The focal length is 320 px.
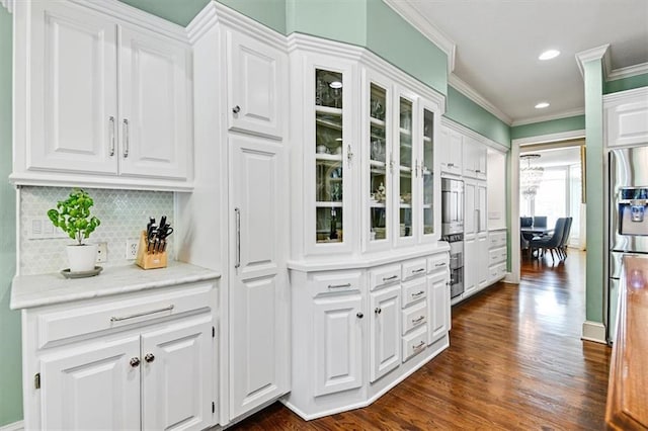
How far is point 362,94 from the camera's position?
7.00 feet

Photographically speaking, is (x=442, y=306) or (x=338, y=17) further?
(x=442, y=306)

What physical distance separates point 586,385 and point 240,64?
317cm

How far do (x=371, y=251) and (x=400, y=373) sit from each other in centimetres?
99

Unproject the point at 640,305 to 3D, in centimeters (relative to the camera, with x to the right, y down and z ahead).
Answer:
(101, 29, 103)

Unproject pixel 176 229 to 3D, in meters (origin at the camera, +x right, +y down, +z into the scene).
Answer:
(-0.97, 0.09, 2.13)

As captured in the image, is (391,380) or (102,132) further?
(391,380)

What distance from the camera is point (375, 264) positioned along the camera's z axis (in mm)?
2121

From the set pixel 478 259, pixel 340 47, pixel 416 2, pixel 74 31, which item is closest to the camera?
pixel 74 31

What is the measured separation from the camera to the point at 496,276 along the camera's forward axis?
5168mm

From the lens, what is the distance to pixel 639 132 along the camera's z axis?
118 inches

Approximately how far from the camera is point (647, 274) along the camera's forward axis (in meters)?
1.54

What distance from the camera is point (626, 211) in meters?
2.98

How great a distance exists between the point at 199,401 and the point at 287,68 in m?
1.96

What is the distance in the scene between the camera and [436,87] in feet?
9.47

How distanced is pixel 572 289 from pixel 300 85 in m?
5.45

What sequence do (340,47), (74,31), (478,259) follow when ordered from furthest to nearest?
(478,259)
(340,47)
(74,31)

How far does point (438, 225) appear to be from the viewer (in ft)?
9.82

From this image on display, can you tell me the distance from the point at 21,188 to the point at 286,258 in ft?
4.63

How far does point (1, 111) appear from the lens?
1587 mm

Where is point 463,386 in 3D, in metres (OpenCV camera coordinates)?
(1.00, 1.23, 2.30)

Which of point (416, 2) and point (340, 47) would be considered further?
point (416, 2)

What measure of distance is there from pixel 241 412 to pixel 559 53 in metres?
4.25
